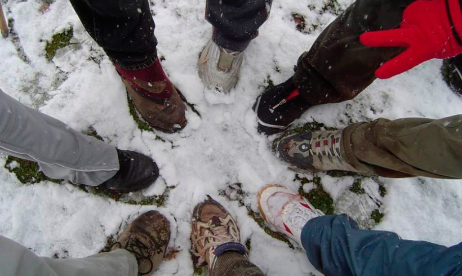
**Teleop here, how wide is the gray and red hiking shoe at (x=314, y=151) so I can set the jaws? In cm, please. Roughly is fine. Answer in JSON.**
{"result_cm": 10}

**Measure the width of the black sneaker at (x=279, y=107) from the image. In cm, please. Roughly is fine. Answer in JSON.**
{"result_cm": 10}

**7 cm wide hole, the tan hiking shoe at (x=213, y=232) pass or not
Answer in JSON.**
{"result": false}

